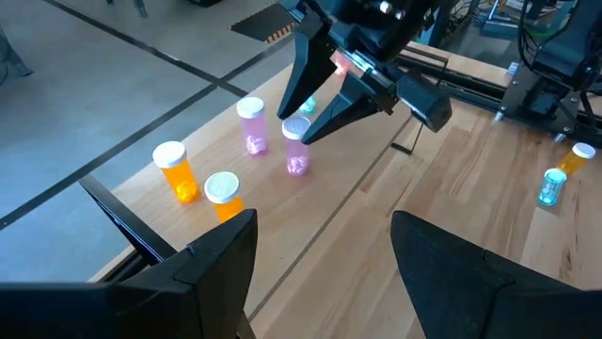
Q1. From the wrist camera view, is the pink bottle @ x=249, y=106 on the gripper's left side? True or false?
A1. true

